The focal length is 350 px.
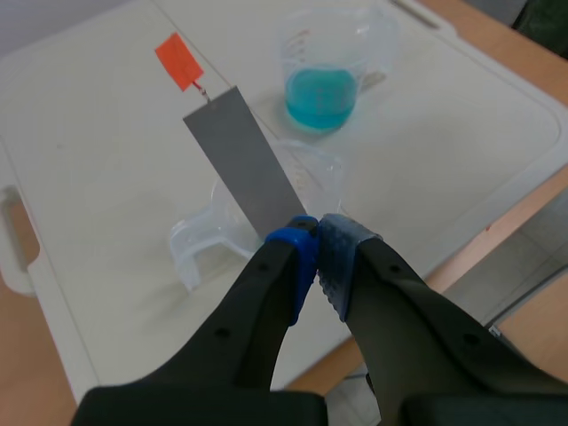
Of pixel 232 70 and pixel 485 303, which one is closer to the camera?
pixel 232 70

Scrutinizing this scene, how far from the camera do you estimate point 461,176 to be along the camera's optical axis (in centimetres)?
34.5

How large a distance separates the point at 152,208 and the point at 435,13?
44.7cm

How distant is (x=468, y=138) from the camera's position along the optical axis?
0.365 meters

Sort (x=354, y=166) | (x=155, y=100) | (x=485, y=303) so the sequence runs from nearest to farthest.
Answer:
(x=354, y=166), (x=155, y=100), (x=485, y=303)

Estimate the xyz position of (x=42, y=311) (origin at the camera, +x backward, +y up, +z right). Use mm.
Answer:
(-314, -84, -222)

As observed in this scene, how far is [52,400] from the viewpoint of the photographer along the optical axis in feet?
0.925

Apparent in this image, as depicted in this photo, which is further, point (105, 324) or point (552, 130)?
point (552, 130)

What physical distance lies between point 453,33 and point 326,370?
437 millimetres

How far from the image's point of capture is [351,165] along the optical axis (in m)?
0.357

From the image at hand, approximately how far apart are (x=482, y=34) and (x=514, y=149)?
199 millimetres

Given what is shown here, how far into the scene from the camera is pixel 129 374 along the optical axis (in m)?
0.275

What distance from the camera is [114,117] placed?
39.9cm

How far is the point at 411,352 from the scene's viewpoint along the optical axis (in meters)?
0.077

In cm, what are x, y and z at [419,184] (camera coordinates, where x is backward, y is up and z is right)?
(-34.3, 3.5, 13.1)

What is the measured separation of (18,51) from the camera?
45.3 cm

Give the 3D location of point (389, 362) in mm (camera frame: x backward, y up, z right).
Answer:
(-88, -36, 26)

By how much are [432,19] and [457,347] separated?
516mm

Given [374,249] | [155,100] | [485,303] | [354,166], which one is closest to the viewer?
[374,249]

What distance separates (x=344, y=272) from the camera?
0.112 meters

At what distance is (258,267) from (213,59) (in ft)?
1.360

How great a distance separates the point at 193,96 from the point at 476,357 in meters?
0.414

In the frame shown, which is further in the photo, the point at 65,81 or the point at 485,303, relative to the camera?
the point at 485,303
